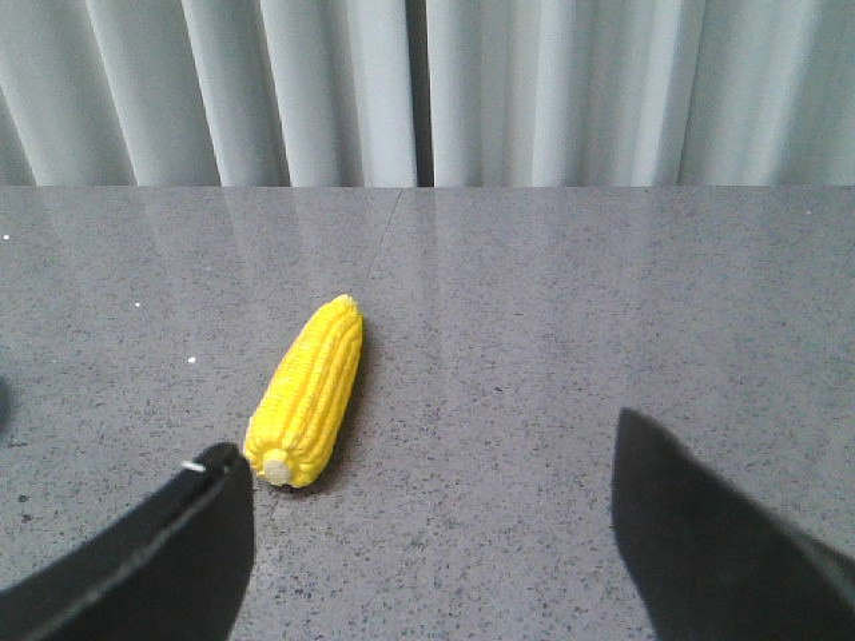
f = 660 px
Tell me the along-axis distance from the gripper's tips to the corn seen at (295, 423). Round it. 22 cm more.
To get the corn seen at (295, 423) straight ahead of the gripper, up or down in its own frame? Move the gripper down.
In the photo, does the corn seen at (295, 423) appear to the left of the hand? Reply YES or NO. YES
